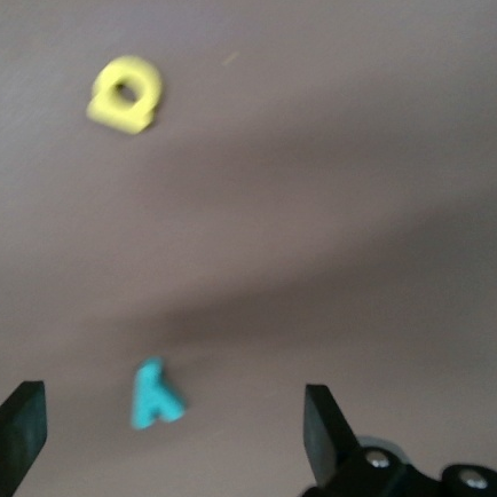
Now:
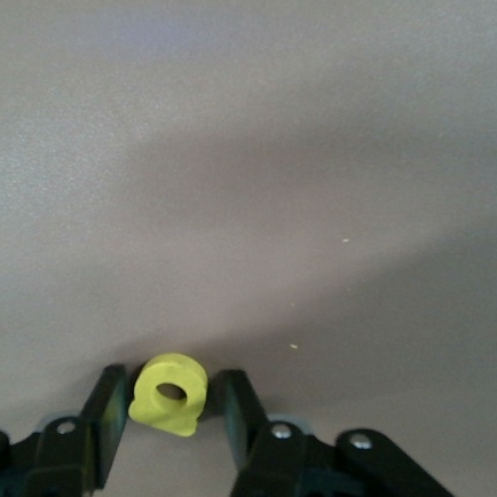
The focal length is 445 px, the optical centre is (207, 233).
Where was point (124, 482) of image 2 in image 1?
[85, 187]
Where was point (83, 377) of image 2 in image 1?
[52, 87]
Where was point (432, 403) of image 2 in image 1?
[339, 116]
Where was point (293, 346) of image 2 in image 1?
[229, 60]
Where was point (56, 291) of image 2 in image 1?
[30, 5]
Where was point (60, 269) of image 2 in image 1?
out of view
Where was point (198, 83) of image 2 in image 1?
out of view
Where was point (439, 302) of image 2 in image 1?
[347, 24]
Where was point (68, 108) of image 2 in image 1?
out of view
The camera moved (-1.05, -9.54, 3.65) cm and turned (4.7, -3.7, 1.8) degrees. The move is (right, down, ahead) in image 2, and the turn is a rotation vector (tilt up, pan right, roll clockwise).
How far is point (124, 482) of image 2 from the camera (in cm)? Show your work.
Same point in image 1: (85, 187)
Lens distortion: small
Corrected for the turn = (85, 187) rotated by (-4.7, 3.7, -1.8) degrees = (115, 227)
Parallax in y = 227 − 482 = -255 px
Pixels from centre = 227 − 233 = -6 px
Depth = (focal length × move down − pixels from centre × move ahead) ÷ parallax = (445 × (-9.54) − (-6) × 3.65) ÷ (-255) = (-4245.3 − (-21.9)) ÷ (-255) = -4223.4 ÷ (-255) = 16.6 cm
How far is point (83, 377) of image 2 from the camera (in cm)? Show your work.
Same point in image 1: (52, 87)
Lens distortion: small
Corrected for the turn = (52, 87) rotated by (-4.7, 3.7, -1.8) degrees = (83, 133)
Parallax in y = 133 − 377 = -244 px
Pixels from centre = 133 − 233 = -100 px
Depth = (focal length × move down − pixels from centre × move ahead) ÷ parallax = (445 × (-9.54) − (-100) × 3.65) ÷ (-244) = (-4245.3 − (-365)) ÷ (-244) = -3880.3 ÷ (-244) = 15.9 cm
